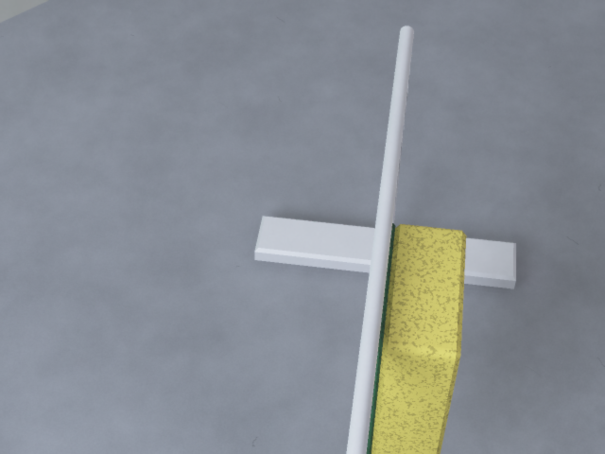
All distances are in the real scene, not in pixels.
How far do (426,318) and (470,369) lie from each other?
0.644 feet

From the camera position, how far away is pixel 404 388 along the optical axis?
418 mm

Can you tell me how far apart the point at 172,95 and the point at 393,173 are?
1.105ft

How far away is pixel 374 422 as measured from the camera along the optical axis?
445 millimetres

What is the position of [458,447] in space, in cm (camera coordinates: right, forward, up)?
(8.5, 56.0, -12.0)

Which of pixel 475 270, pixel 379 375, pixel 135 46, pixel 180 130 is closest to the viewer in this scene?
pixel 379 375

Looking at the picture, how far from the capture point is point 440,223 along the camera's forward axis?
0.665m

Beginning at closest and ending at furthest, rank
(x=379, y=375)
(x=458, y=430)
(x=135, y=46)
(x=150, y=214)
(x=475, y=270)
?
(x=379, y=375)
(x=458, y=430)
(x=475, y=270)
(x=150, y=214)
(x=135, y=46)

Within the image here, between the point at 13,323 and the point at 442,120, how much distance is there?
322 millimetres

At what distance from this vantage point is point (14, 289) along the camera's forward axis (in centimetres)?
63.0

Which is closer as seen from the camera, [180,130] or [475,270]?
[475,270]

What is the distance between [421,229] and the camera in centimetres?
43.8

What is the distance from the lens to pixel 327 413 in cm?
57.4

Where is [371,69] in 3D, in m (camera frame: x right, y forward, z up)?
(0.051, 0.763, 0.117)

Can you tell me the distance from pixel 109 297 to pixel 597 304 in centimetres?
29.6

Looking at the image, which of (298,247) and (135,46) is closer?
(298,247)

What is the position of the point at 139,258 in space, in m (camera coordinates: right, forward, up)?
(-0.102, 0.646, -0.020)

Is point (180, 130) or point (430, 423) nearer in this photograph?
point (430, 423)

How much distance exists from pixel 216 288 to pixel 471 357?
15.8 centimetres

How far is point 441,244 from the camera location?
0.433 metres

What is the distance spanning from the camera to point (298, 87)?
750 mm

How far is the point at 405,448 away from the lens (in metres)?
0.454

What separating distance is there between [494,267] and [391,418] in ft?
0.698
